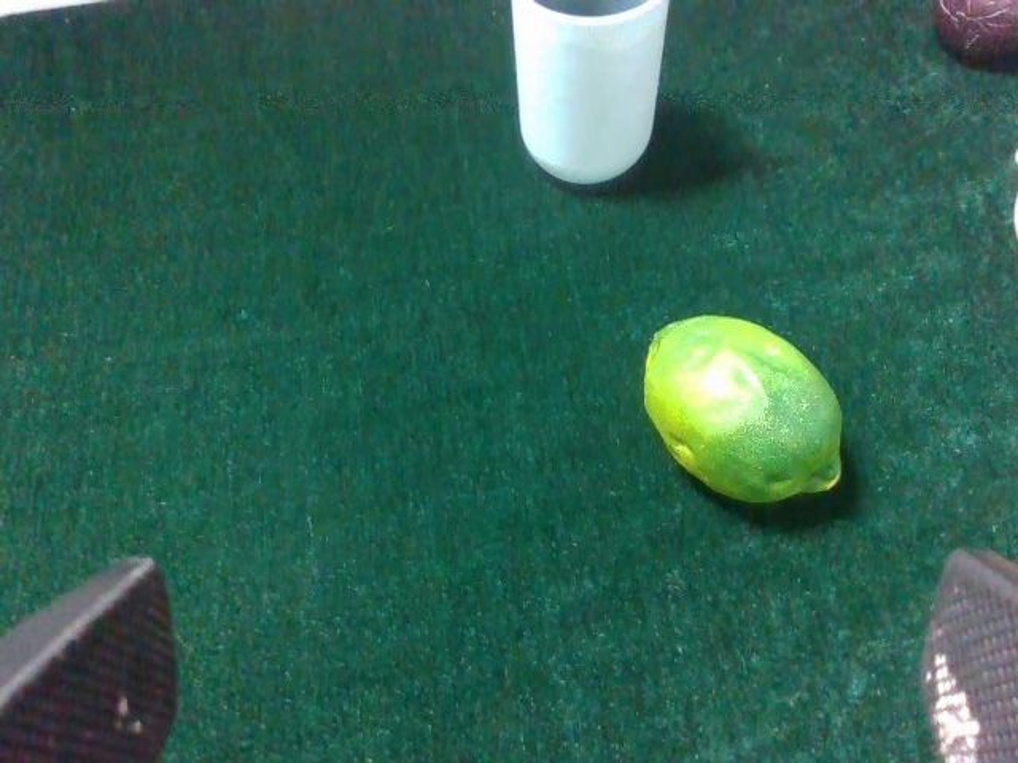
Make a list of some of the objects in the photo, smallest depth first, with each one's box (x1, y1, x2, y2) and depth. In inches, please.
- green lime: [644, 315, 841, 502]; 13.9 in
- white cup: [512, 0, 668, 184]; 16.8 in
- dark purple object: [932, 0, 1018, 68]; 20.6 in

